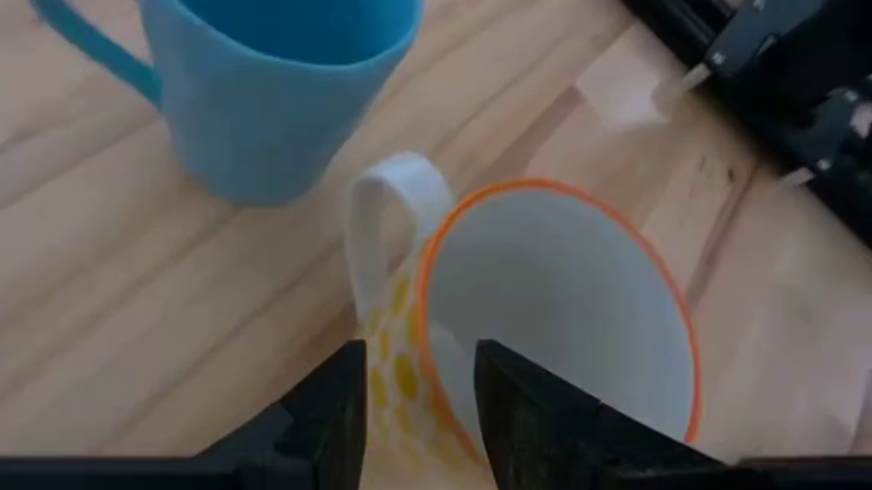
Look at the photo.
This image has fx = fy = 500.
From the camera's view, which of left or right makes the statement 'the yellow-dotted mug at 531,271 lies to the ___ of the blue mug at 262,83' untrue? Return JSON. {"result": "left"}
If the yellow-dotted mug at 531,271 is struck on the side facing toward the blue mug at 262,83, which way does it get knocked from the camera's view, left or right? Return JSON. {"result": "right"}
